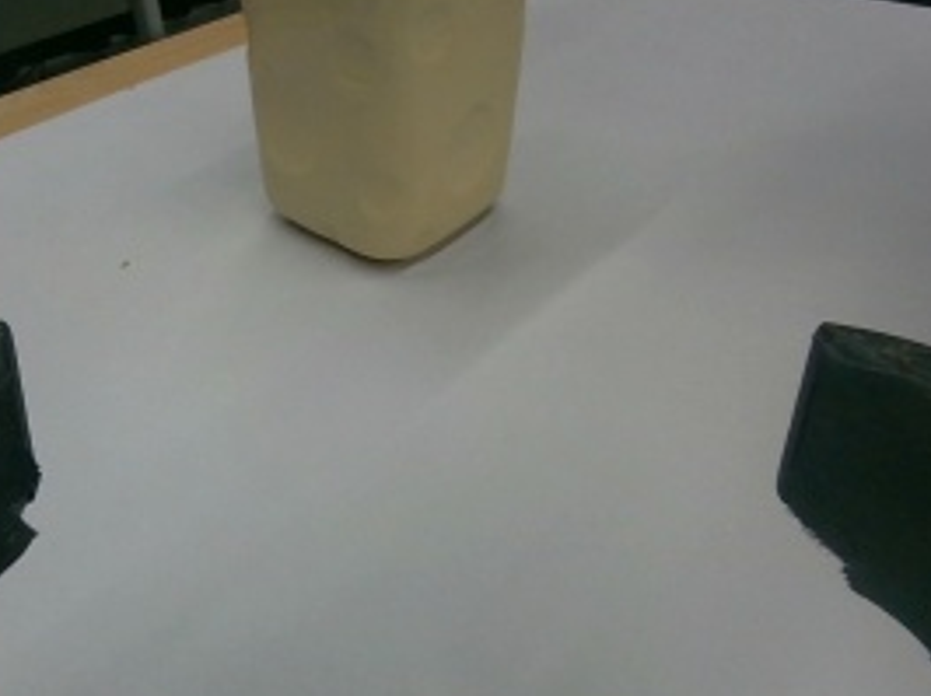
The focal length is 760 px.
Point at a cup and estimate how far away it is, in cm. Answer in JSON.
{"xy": [383, 103], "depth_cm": 24.7}
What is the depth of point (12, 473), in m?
0.073
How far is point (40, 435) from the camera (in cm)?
24.0
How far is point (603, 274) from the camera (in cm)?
29.5
